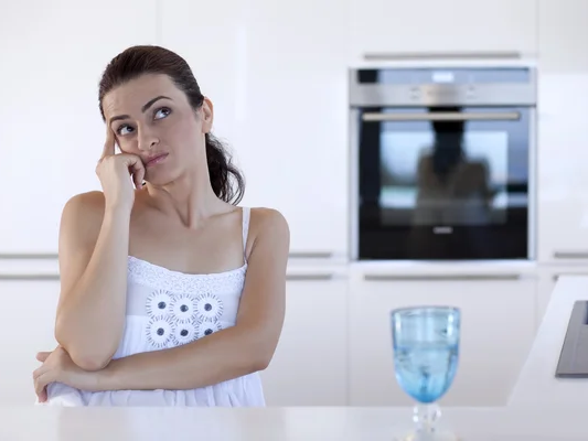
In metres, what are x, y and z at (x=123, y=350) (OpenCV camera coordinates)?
(-0.29, 0.22, 1.58)

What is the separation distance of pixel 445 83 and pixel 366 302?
829 mm

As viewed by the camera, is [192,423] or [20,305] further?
[20,305]

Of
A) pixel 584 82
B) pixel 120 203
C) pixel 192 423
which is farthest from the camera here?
pixel 584 82

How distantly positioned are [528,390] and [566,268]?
2196mm

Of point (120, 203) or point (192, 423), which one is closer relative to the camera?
point (192, 423)

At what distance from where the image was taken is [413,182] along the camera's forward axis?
3.40 meters

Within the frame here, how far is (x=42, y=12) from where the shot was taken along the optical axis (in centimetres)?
339

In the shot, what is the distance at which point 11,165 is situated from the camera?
134 inches

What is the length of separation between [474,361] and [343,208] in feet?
2.34

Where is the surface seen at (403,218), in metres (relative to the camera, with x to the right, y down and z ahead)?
(0.40, -0.01, 3.42)

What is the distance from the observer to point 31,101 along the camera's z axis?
3389 millimetres

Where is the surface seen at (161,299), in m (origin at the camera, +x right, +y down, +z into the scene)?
(-0.23, 0.13, 1.61)

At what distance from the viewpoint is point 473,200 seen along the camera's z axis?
3.40 meters

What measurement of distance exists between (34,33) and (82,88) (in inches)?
10.3

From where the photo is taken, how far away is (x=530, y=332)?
3345mm

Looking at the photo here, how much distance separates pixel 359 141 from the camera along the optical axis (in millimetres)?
3372

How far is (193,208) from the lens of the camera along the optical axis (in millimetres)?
1781

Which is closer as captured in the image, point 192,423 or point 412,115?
point 192,423

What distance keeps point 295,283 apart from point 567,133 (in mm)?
1096

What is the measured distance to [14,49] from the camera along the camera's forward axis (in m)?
3.39

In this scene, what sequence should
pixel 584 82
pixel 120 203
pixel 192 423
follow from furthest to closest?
pixel 584 82, pixel 120 203, pixel 192 423

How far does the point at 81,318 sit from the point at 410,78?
2105 mm
